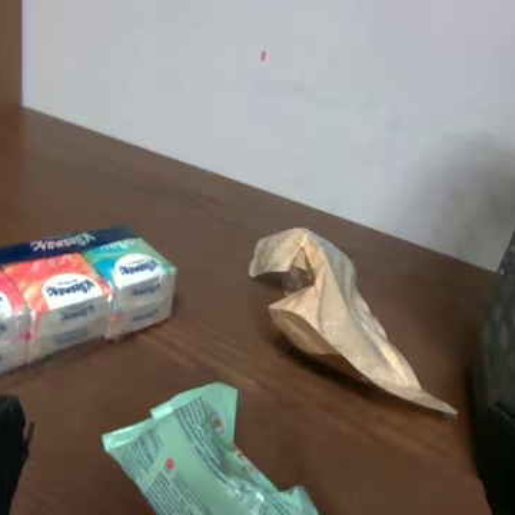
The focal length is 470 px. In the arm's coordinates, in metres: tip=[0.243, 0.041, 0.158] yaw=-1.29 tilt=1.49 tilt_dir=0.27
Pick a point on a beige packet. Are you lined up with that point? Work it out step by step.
Beige packet: pixel (325, 319)
Going straight down, the gripper lands: below the picture
Gap right in the picture ~ 0.085 m
Gap up in the picture ~ 0.208 m
Picture right, in the arm's axes = (cos(yaw), sin(yaw)) = (cos(-1.29), sin(-1.29)) = (0.277, -0.961)
Picture up, in the arm's axes = (-sin(yaw), cos(yaw)) = (0.961, 0.277)
Move = gap right * picture right + gap up * picture up = 0.085 * (0.277, -0.961) + 0.208 * (0.961, 0.277) = (0.223, -0.024) m
New position = tip + move = (0.243, 0.041) + (0.223, -0.024) = (0.466, 0.017) m
Length of the move = sqrt(0.223**2 + (-0.024)**2) = 0.224 m
Lined up (within 0.02 m)? 0.224 >= 0.02, so no
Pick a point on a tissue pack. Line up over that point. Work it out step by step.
Tissue pack: pixel (65, 291)
Going straight down, the gripper lands: below the picture
Gap right in the picture ~ -0.094 m
Gap up in the picture ~ 0.177 m
Picture right, in the arm's axes = (cos(yaw), sin(yaw)) = (cos(-1.29), sin(-1.29)) = (0.277, -0.961)
Picture up, in the arm's axes = (-sin(yaw), cos(yaw)) = (0.961, 0.277)
Move = gap right * picture right + gap up * picture up = -0.094 * (0.277, -0.961) + 0.177 * (0.961, 0.277) = (0.144, 0.139) m
New position = tip + move = (0.243, 0.041) + (0.144, 0.139) = (0.387, 0.180) m
Length of the move = sqrt(0.144**2 + 0.139**2) = 0.200 m
Lined up to begin with (within 0.02 m)? 0.200 >= 0.02, so no
